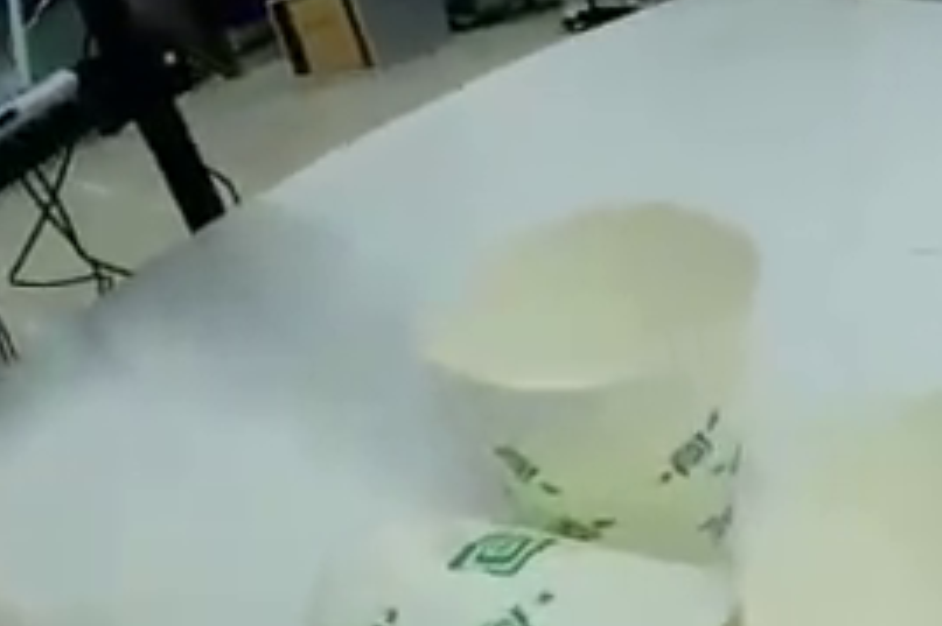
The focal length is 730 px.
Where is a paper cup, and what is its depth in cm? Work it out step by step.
Location: (586, 354)
Edges: (430, 358), (740, 387)
Size in the image = sqrt((740 - 430)^2 + (387 - 358)^2) = 311 px
Actual size ≈ 6.3 cm
Depth = focal length * actual size / size in the image = 730 * 6.3 / 311 = 14.8 cm
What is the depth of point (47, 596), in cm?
24.8
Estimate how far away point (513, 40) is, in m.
4.055
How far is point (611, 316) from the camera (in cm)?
14.7
